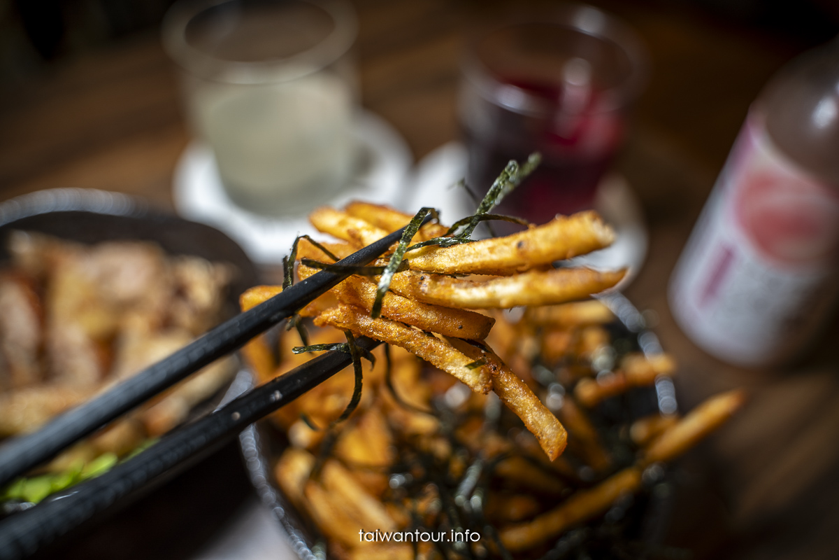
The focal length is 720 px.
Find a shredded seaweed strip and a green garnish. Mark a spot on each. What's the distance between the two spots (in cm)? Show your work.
Shredded seaweed strip: pixel (487, 206), depth ≈ 19.9 cm
Green garnish: pixel (398, 259), depth ≈ 18.1 cm
Offset across the image ≈ 2.9 cm
Depth offset = 19.9 − 18.1 = 1.8 cm
Distance = √(offset across the image² + depth offset²) = √(2.9² + 1.8²) = 3.4 cm
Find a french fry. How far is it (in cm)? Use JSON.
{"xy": [504, 288], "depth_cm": 16.9}
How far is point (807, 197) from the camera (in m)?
0.298
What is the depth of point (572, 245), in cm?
16.4
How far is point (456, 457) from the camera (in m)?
0.288
